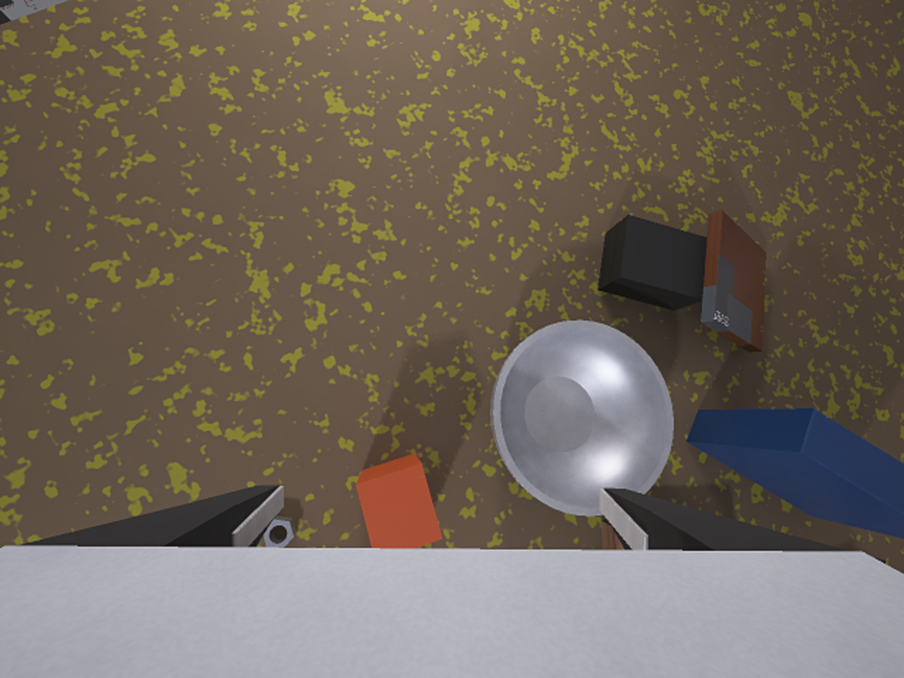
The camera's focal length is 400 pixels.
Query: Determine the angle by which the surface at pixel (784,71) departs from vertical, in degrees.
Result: 90
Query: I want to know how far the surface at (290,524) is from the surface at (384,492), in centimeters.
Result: 7.7
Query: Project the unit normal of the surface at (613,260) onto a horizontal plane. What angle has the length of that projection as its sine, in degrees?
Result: 90
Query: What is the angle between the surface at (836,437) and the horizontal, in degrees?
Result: 0
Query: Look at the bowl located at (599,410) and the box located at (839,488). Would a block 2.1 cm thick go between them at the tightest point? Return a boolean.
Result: true
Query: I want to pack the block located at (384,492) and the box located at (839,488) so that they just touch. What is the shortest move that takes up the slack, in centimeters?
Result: 19.8
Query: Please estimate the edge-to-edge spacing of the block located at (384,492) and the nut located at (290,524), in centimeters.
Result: 4.7
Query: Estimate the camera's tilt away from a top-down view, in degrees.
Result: 14
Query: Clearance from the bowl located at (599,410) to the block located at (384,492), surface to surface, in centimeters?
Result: 4.7
